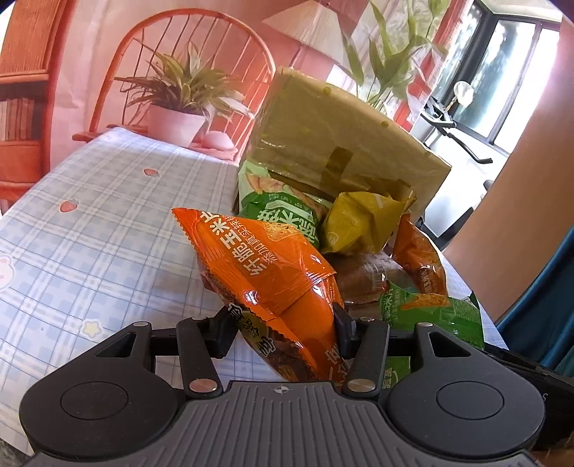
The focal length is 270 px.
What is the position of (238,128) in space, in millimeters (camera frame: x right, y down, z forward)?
(-106, -284, 617)

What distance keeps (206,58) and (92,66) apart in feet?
0.862

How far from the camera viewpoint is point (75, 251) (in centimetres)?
21.6

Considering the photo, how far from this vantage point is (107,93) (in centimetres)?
43.0

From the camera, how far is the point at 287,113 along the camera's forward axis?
303 mm

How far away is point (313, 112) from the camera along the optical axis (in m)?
0.303

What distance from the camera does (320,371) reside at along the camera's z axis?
11.1 cm

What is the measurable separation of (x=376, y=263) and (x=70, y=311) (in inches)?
12.37

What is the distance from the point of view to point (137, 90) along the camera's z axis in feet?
1.495

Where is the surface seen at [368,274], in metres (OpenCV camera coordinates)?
(0.094, 0.034, 0.278)

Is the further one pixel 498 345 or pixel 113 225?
pixel 498 345

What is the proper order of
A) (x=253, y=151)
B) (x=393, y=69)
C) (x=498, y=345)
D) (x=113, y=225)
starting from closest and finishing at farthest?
(x=113, y=225) < (x=253, y=151) < (x=498, y=345) < (x=393, y=69)

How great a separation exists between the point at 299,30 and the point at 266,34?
3.21 inches

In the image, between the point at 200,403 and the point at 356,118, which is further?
the point at 356,118

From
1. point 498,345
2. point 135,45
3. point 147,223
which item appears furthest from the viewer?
point 498,345

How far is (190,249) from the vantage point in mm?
298

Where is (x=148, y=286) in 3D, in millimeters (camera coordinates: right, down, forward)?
(-128, 41, 234)

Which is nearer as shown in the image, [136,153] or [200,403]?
[200,403]

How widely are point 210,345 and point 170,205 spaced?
0.292m

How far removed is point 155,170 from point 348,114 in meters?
0.310

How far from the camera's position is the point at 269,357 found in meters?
0.119

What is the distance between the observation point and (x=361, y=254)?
0.985 ft

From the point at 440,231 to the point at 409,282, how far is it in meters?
1.381
